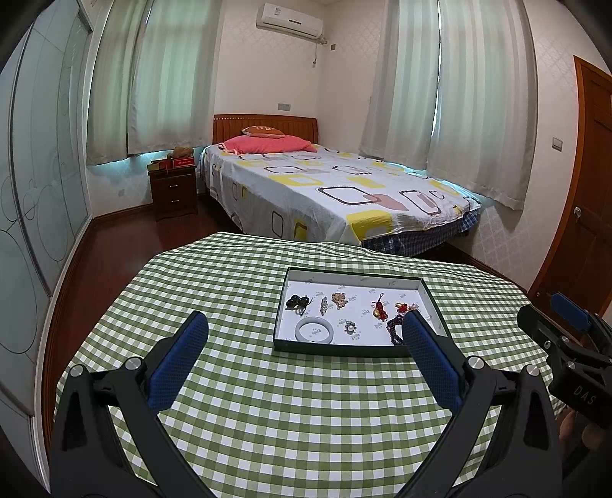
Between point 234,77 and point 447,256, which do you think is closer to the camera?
point 447,256

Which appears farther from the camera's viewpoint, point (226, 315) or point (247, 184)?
point (247, 184)

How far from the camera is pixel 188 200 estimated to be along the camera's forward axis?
198.0cm

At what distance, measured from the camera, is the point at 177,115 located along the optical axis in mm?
1779

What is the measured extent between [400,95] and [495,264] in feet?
5.352

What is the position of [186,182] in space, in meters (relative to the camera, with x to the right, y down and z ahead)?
(-1.088, -0.585, 1.888)

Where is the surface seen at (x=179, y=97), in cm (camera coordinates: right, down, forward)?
(-122.6, -145.3, 169.2)

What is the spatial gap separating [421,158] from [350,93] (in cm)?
119.4

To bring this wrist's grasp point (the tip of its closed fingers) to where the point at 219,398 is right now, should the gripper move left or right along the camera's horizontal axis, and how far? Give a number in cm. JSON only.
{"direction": "left", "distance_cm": 12.4}

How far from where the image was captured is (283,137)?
2196mm

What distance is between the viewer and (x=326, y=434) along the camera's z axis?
240 mm

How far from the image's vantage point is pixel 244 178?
130.1 cm

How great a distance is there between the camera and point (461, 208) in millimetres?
1273

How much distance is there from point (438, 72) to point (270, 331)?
2180 mm

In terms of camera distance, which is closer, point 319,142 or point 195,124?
point 195,124

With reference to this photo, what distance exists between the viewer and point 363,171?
151.5cm

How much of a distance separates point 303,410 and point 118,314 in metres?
0.410

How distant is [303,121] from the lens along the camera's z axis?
2657mm

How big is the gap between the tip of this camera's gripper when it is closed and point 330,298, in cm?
36.8

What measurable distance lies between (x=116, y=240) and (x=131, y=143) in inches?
35.39

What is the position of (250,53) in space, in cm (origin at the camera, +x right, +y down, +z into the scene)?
(-61.6, -215.1, 189.7)

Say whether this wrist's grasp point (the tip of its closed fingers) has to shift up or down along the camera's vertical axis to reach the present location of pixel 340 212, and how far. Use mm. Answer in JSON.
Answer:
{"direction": "up", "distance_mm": 150}

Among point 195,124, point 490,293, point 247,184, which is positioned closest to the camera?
point 490,293

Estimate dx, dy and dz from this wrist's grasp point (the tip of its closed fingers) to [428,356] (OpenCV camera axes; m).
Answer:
(0.050, 0.010, -0.051)

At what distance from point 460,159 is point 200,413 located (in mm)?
1979

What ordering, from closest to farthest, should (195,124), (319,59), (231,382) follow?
(231,382) → (195,124) → (319,59)

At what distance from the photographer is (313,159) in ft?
5.869
